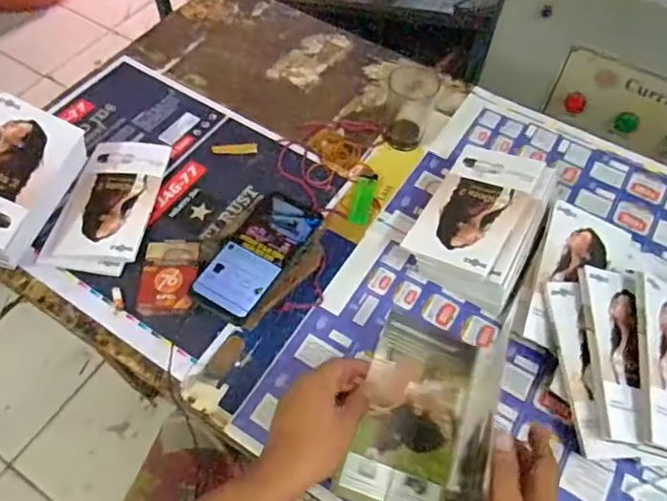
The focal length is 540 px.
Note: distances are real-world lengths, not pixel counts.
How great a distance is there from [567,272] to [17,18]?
83.15 inches

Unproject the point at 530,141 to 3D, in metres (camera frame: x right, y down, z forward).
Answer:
(0.277, -0.152, 0.762)

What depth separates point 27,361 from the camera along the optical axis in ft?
4.367

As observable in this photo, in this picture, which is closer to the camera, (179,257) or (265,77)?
(179,257)

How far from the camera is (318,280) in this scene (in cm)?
62.8

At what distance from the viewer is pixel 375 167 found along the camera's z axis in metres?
0.717

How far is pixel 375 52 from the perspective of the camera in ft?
2.783

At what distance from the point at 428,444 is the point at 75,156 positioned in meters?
0.532

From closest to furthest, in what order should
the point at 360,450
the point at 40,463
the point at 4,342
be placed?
the point at 360,450 → the point at 40,463 → the point at 4,342

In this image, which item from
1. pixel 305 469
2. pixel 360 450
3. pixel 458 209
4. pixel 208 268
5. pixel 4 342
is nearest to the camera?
pixel 305 469

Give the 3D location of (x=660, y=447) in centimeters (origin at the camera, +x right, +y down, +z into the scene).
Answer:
(31.0, 18.7, 51.4)

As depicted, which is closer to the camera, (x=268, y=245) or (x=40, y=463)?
(x=268, y=245)

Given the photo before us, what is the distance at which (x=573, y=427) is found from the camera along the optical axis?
1.765 feet

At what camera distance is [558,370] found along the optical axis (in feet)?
1.849

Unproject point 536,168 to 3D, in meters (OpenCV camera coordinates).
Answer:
(0.241, -0.097, 0.646)

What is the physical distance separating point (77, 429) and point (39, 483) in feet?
0.418

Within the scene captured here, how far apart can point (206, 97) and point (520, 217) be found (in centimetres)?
47.3

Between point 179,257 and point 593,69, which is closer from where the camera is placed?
point 179,257

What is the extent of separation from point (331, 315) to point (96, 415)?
90.4 cm

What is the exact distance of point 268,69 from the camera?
0.819m

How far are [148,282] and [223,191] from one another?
0.529ft

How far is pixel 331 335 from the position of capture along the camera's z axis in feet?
1.968

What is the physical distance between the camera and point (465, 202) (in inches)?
24.95
